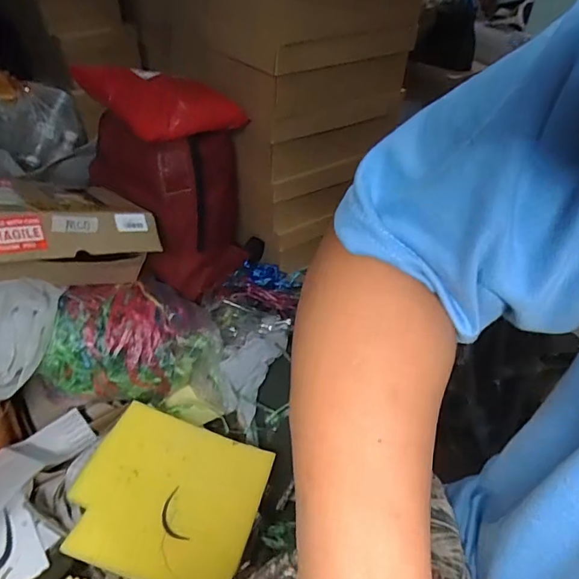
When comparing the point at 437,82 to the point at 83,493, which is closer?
the point at 83,493

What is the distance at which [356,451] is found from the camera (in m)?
0.199

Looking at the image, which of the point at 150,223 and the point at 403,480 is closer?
the point at 403,480

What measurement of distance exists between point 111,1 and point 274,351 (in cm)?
93.1

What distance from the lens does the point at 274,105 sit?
77.9cm

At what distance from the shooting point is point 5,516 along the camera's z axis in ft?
2.399

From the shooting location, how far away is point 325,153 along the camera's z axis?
87.1 centimetres

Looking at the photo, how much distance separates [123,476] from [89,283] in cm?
31.4

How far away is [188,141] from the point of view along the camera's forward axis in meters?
0.753

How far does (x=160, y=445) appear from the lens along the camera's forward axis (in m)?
0.761

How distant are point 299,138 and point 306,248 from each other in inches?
9.71

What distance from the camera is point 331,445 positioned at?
8.09 inches

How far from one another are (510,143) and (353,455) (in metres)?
0.142

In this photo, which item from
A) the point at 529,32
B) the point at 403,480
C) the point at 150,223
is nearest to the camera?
the point at 403,480

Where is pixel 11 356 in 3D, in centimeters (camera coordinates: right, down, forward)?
(-39.8, 9.5, 66.3)

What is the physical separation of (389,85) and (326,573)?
890 millimetres

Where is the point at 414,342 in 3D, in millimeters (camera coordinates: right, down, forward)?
(59, 25, 216)

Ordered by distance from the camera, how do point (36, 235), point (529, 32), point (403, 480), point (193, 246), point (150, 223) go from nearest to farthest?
point (403, 480)
point (36, 235)
point (150, 223)
point (193, 246)
point (529, 32)

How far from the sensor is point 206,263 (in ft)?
3.102

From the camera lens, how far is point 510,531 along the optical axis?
0.262 m

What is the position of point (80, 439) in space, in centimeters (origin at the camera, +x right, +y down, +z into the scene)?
(-38.2, 27.4, 84.6)

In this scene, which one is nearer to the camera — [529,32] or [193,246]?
[193,246]

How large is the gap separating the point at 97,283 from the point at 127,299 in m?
0.056
